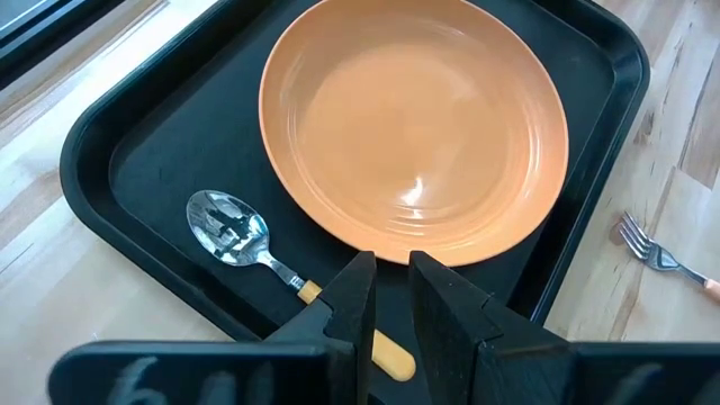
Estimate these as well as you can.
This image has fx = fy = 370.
| farthest of pixel (559, 248) and pixel (575, 156) | pixel (575, 156) |
| pixel (383, 153) depth value (mm) | 302 |
| 3D distance between pixel (383, 153) and pixel (502, 114) (mm) | 121 |
| pixel (334, 216) camera distance (mm) | 264 |
| pixel (502, 114) distance to camera (mm) | 331 |
| depth separation pixel (183, 270) to pixel (665, 136) (mm) | 122 |
